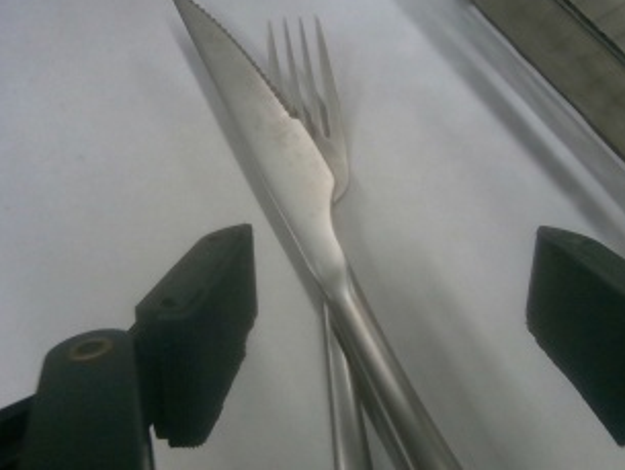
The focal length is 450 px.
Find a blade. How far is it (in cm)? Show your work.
Position in the image: (294, 167)
Edge pixels: (242, 134), (288, 111)
Size in pixels = sqrt((288 - 242)^2 + (134 - 111)^2) = 51 px
Physical size: about 1.7 cm
Distance = focal length * physical size / size in pixels = 450 * 1.7 / 51 = 15.0 cm
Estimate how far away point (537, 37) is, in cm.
15.4
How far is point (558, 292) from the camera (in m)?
0.089
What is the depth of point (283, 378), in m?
0.135
